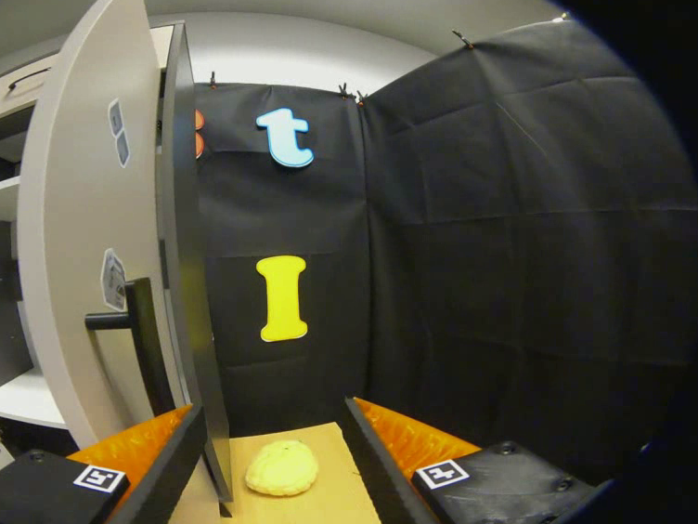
Q: Would you say the point at (303, 181) or the point at (182, 133) is farther from the camera?
A: point at (303, 181)
Q: Would you say the point at (280, 220) or the point at (210, 233) is farther from the camera?
A: point at (280, 220)
Q: Would you say the point at (497, 373) or the point at (310, 219) is farther from the camera?
A: point at (310, 219)
Q: How far off is the point at (239, 76) from whoever took this picture (cm)? Just the number.
A: 96.0
Q: Say how far the point at (182, 133) is from the point at (310, 219). Answer in cm. Just the number.
A: 69.5
Q: Next, the distance between the point at (303, 181) and the point at (497, 373). Answer in cm. Just the number.
A: 96.5
